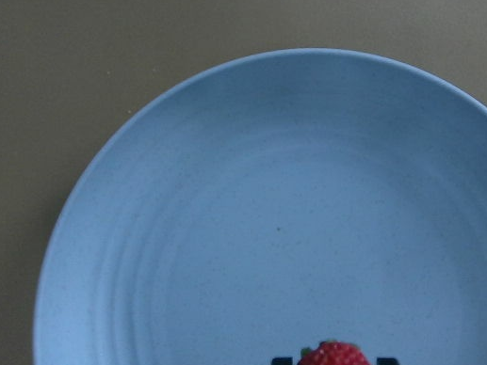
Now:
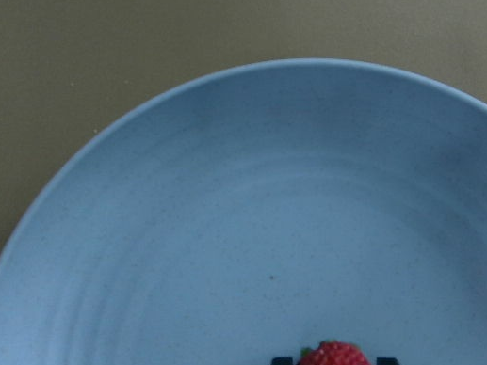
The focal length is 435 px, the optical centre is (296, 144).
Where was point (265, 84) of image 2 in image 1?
[270, 70]
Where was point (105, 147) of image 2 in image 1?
[141, 123]
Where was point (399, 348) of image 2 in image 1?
[383, 284]
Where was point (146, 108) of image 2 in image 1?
[174, 91]
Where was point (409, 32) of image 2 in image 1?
[391, 24]
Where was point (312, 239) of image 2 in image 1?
[311, 198]
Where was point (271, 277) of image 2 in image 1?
[278, 230]
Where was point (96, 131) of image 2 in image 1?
[128, 112]
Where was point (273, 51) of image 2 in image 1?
[276, 42]
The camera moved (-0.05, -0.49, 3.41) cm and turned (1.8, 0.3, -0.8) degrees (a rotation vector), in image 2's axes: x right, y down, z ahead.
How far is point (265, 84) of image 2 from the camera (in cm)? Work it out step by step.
In image 1: (270, 70)
Lens distortion: small
Without the rotation = (270, 70) rotated by (-1.8, -0.3, 0.8) degrees = (269, 84)
Shift in x = 269 - 265 = 4 px, too small to triangulate
Depth by eye ≈ 15.2 cm
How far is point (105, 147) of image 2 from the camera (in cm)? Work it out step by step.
In image 1: (141, 123)
Lens distortion: small
Without the rotation = (141, 123) rotated by (-1.8, -0.3, 0.8) degrees = (139, 134)
Shift in x = 139 - 105 = 34 px
Pixels from centre = 139 - 296 = -157 px
Depth = (focal length * move right - pixels from centre * move ahead) / shift = (435 * (-0.05) - (-157) * 3.41) / 34 = (-21.75 - (-535.37)) / 34 = 513.62 / 34 = 15.1 cm
